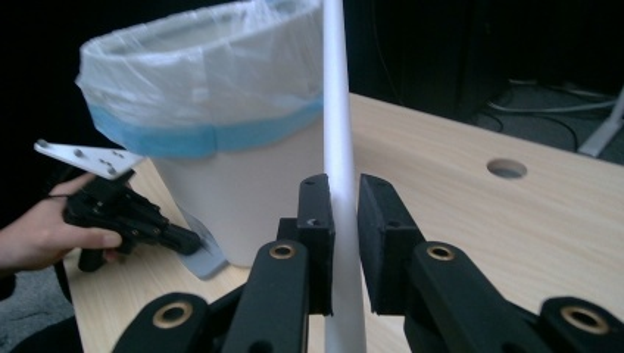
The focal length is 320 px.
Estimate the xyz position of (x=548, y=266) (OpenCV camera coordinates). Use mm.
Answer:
(232, 89, 311)

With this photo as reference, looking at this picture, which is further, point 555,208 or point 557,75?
point 557,75

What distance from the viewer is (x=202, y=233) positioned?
0.386 m

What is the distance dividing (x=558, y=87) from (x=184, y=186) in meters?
2.381

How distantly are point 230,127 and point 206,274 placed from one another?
0.186 metres

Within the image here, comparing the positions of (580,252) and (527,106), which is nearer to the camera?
(580,252)

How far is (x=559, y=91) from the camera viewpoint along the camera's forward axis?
1.936 meters

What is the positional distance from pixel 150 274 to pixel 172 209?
4.57 inches

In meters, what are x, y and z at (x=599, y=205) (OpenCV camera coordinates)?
(0.329, 0.033, 0.362)

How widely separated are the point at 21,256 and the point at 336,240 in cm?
38.2

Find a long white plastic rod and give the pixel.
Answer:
(337, 109)

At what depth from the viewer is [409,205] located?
1.335 ft

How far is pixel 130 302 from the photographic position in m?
0.347

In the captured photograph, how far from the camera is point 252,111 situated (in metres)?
0.251

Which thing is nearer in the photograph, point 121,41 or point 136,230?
point 121,41

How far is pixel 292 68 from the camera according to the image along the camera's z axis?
26.9 centimetres

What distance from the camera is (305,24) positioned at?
267mm

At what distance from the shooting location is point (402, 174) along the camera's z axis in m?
0.458
